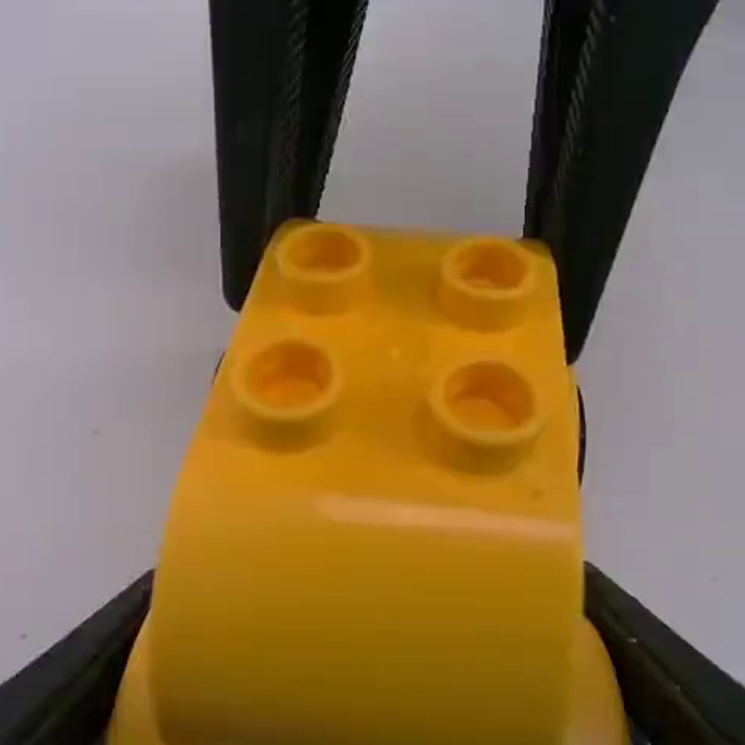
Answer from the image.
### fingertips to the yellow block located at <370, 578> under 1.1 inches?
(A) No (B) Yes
A

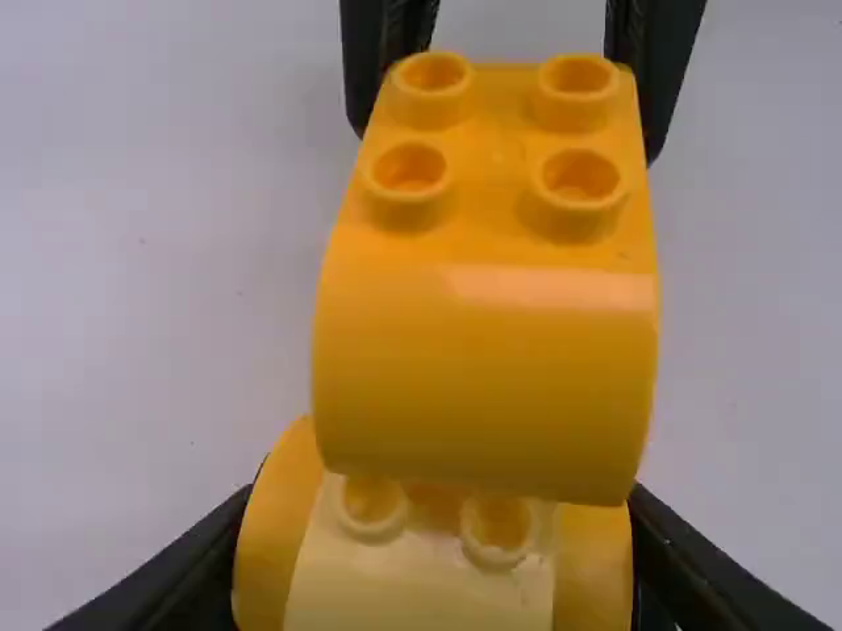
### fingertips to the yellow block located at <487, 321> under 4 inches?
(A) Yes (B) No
A

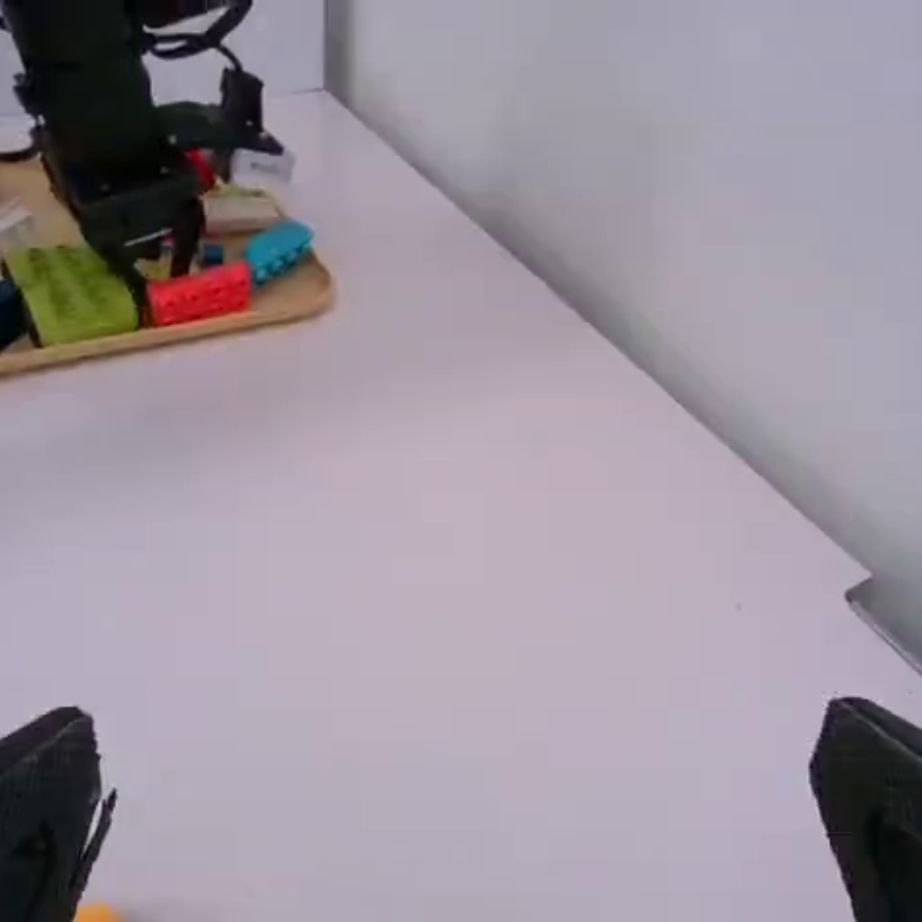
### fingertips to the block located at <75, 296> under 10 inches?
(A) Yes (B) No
B

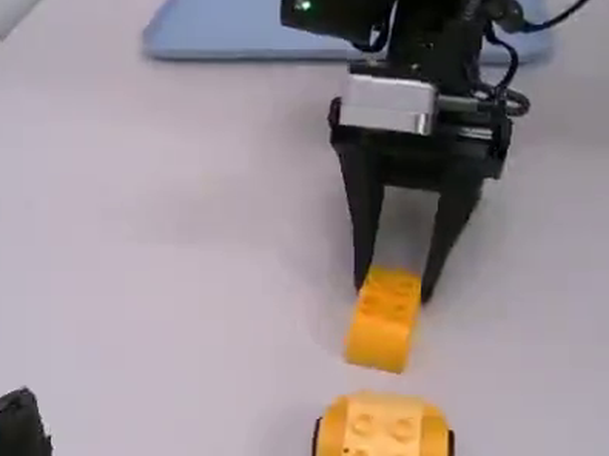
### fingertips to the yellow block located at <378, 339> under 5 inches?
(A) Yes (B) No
B

